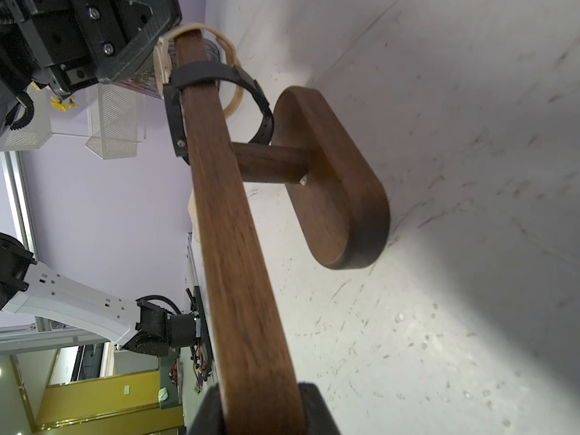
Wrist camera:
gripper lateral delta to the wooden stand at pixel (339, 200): right by 1.4 in
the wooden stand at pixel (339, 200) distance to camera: 5.5 in
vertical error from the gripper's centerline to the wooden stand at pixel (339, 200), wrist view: up by 1.5 in
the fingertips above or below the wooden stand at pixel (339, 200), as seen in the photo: below
